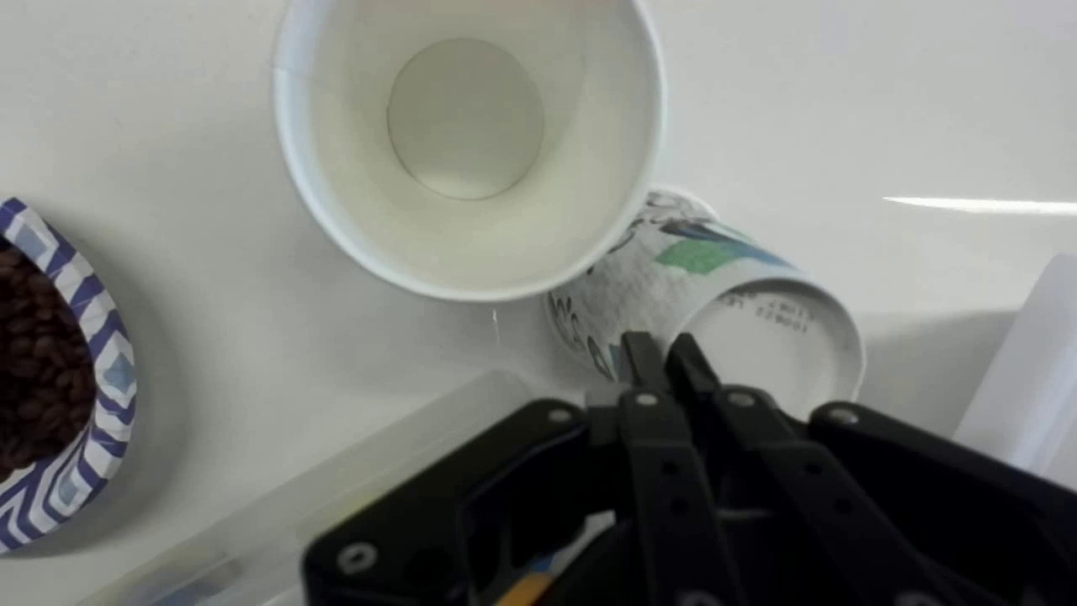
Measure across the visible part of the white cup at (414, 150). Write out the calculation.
Physical size ≈ 8.5 cm
Opposite edges: (283, 150), (657, 150)
Size in pixels = 657 − 283 = 374 px
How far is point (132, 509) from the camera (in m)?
0.274
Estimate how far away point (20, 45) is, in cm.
22.1
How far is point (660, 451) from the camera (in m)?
0.102
